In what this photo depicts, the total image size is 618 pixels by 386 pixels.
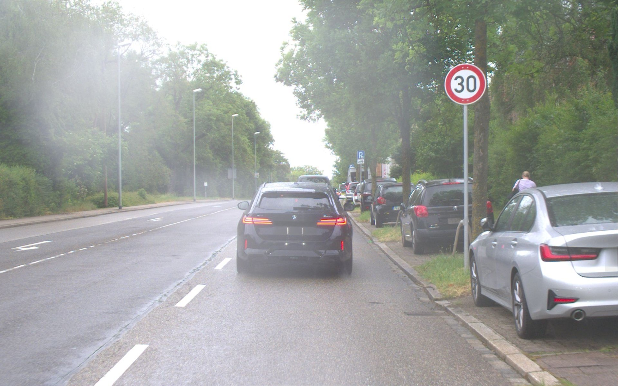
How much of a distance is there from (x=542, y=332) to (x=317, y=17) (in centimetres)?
2356

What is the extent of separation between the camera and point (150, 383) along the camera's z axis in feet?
27.8

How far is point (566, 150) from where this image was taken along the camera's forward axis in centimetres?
2657

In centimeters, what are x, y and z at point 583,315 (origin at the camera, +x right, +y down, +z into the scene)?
(240, 109, 958)

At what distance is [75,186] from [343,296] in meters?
46.3

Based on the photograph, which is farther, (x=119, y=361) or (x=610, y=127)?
(x=610, y=127)

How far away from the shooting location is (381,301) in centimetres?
1451

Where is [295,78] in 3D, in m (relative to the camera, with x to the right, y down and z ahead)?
(-0.43, -4.28, 43.15)

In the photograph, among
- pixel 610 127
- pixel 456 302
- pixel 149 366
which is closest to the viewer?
pixel 149 366

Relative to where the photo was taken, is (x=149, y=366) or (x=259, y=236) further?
(x=259, y=236)

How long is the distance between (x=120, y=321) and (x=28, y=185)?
3964 centimetres

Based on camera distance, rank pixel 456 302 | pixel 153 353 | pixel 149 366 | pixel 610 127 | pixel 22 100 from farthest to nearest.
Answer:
pixel 22 100 > pixel 610 127 > pixel 456 302 > pixel 153 353 > pixel 149 366

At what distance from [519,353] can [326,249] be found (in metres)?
7.33

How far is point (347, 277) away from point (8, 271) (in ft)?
17.5

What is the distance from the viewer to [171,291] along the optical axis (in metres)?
15.0

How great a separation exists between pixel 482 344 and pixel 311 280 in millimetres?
6470

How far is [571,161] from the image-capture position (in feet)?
89.4

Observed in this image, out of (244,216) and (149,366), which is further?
(244,216)

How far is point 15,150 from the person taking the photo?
5661 centimetres

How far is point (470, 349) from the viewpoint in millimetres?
10153

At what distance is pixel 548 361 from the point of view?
9.43m

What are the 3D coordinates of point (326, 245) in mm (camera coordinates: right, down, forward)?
(295, 856, 16763)

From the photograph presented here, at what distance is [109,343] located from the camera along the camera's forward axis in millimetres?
10254
